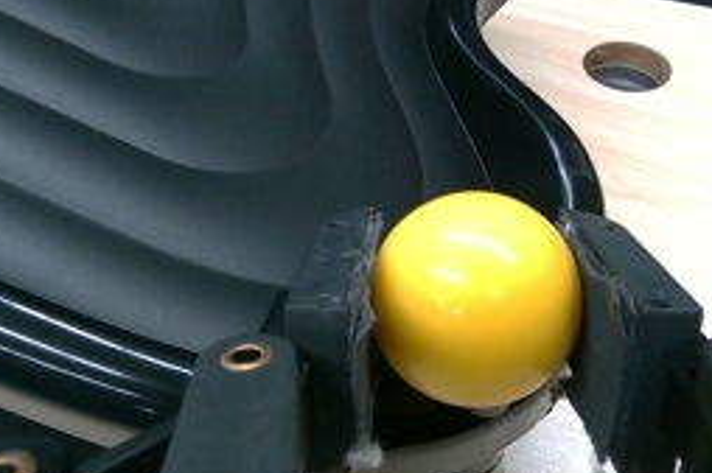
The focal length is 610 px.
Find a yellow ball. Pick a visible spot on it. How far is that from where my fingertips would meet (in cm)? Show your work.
Where the fingertips would meet: pixel (462, 258), depth ≈ 11.2 cm
Yellow ball: pixel (477, 295), depth ≈ 8.2 cm
Forward = object depth − fingertip depth = 8.2 − 11.2 = -3.0 cm
Right of the fingertips ≈ 0.0 cm
Down from the fingertips ≈ 0.3 cm
Total distance = √(forward² + right² + down²) = √((-3.0)² + 0.0² + 0.3²) = 3.0 cm
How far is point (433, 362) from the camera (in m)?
0.084
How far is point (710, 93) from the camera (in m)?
0.330
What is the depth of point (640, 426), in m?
0.077
